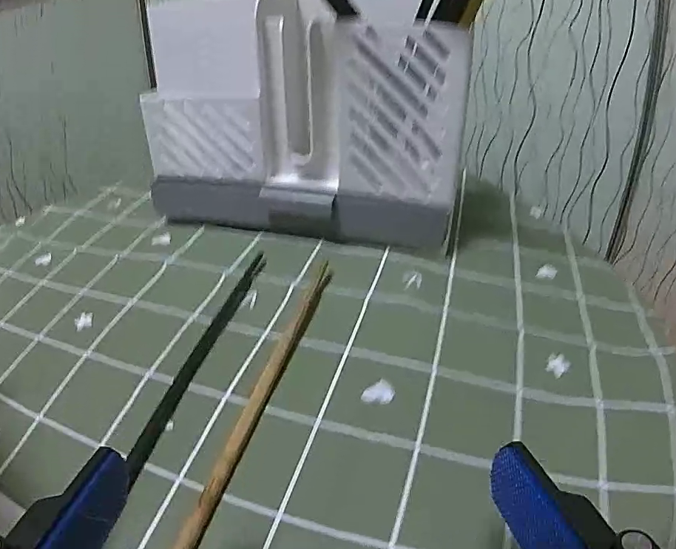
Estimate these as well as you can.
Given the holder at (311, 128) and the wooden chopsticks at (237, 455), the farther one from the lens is the holder.
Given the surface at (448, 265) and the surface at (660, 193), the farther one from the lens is the surface at (660, 193).
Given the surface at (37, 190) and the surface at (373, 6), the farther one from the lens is the surface at (37, 190).
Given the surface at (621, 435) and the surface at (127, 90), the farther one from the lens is the surface at (127, 90).
